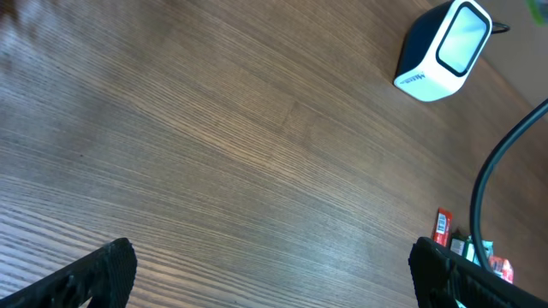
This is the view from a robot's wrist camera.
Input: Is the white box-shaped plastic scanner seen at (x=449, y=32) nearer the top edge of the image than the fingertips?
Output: yes
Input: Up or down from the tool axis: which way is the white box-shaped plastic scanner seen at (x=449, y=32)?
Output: up
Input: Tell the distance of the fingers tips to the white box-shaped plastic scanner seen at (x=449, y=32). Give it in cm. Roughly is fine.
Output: 41 cm
